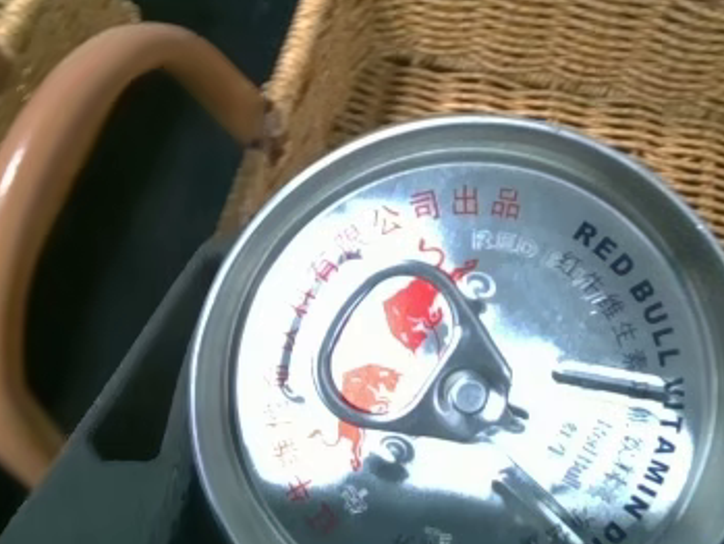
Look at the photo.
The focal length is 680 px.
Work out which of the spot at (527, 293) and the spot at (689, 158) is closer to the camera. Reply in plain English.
That would be the spot at (527, 293).

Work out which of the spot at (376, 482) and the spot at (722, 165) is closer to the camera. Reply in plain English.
That would be the spot at (376, 482).

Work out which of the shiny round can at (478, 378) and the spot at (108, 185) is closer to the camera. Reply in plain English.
That would be the shiny round can at (478, 378).

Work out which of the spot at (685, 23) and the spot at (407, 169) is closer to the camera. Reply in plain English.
That would be the spot at (407, 169).

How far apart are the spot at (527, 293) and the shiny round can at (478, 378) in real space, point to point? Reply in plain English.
My estimate is 0.5 in.

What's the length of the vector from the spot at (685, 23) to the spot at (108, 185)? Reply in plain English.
Roughly 8.7 in in a straight line.

